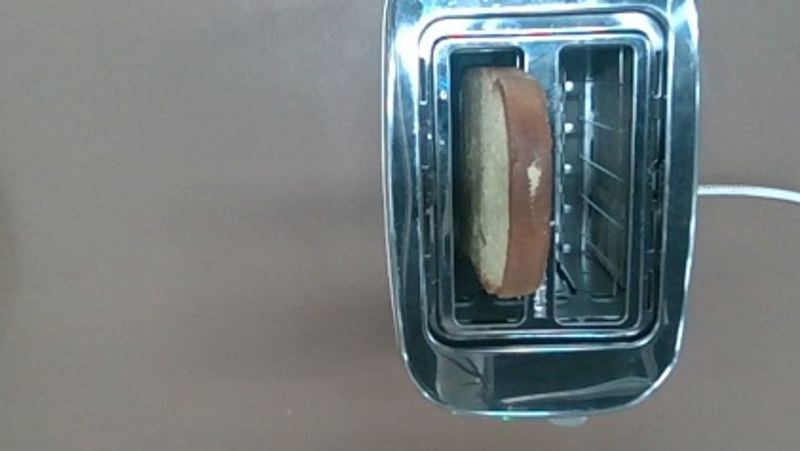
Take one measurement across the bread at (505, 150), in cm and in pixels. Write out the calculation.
True span ≈ 10.1 cm
Edges: (502, 296), (508, 69)
Span in the image = sqrt((508 - 502)^2 + (296 - 69)^2) = 227 px
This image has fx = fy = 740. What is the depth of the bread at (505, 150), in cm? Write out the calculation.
Distance = focal length * true span / span in the image = 740 * 10.1 / 227 = 32.9 cm
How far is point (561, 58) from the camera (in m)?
0.355
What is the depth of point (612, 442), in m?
0.589
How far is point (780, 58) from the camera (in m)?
0.522
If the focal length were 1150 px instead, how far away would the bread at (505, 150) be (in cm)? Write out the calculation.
Distance = focal length * true span / span in the image = 1150 * 10.1 / 227 = 51.2 cm
